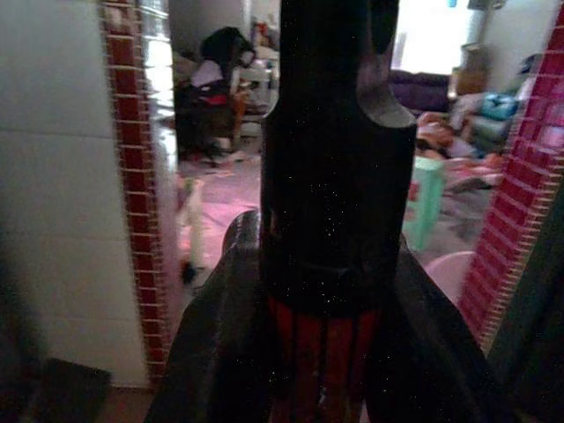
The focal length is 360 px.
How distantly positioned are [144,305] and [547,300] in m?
1.00

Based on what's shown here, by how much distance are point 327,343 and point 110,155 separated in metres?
0.78

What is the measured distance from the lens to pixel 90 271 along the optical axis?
86.1 centimetres

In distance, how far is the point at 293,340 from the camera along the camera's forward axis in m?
0.06

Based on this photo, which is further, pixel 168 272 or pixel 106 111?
pixel 168 272

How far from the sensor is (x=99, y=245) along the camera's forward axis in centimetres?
82.8

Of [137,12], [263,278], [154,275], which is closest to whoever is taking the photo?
[263,278]

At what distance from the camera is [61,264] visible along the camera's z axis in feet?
2.81

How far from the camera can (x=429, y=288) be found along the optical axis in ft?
0.21

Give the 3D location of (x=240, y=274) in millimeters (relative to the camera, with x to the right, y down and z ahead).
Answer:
(-8, 11, 65)

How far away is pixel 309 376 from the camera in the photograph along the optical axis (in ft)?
0.21

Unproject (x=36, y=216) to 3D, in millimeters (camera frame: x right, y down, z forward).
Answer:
(-558, 9, 806)

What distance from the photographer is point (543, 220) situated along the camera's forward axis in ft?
2.66

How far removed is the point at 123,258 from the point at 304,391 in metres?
0.86

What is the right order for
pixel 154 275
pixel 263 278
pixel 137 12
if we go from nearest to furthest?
pixel 263 278 → pixel 137 12 → pixel 154 275

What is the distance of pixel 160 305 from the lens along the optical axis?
0.89m

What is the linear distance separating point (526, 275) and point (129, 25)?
3.346ft

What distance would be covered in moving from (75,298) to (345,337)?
3.317 feet

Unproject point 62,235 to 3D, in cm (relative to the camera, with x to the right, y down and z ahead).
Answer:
(-51.1, 5.4, 82.4)

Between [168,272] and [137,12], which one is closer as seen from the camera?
[137,12]

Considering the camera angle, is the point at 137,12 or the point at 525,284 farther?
the point at 525,284

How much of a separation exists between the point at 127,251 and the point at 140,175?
0.20m

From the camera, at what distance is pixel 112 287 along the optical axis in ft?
2.88
